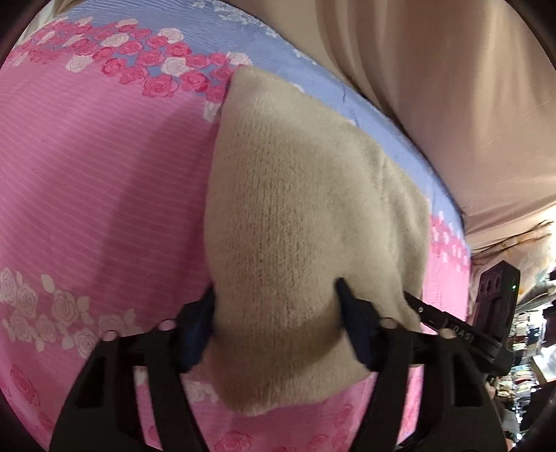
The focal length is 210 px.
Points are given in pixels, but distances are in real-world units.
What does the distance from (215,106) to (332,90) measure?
215mm

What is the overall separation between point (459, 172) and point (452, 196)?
0.167 metres

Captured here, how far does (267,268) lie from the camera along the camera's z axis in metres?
0.099

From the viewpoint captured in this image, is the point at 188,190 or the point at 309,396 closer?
the point at 309,396

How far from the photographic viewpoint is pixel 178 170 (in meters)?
0.149

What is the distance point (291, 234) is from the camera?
4.18 inches

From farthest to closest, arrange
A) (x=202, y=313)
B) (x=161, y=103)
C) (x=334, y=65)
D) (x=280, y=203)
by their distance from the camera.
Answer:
(x=334, y=65) > (x=161, y=103) > (x=280, y=203) > (x=202, y=313)

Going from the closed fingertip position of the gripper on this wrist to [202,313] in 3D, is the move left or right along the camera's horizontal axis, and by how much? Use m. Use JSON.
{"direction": "left", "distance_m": 0.032}

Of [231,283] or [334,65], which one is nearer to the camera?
[231,283]

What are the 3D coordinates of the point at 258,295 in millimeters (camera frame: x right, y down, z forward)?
(-9, 31, 95)

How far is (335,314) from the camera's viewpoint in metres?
0.102

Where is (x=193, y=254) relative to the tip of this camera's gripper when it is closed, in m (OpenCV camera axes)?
(-0.059, -0.016, 0.012)

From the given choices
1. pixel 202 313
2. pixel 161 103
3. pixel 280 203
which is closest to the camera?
pixel 202 313

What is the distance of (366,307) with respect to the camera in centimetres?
8.7

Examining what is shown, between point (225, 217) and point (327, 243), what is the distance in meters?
0.057

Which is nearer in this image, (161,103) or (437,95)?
(161,103)

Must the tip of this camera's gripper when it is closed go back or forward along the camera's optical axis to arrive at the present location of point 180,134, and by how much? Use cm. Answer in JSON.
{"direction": "forward", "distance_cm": 2.5}

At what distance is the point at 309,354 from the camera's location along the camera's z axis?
92 mm

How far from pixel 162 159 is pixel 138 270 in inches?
3.36

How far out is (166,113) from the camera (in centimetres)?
15.2

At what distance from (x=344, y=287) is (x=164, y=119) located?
0.189 metres

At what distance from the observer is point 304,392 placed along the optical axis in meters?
0.086

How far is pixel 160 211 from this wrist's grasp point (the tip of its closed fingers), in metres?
0.095

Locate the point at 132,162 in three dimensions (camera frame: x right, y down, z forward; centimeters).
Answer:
(-11.1, -4.9, 13.0)

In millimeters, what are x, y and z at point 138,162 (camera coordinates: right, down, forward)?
(-107, -50, 133)

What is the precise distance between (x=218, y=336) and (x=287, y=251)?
0.181 feet

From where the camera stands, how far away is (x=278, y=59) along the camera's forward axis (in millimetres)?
247
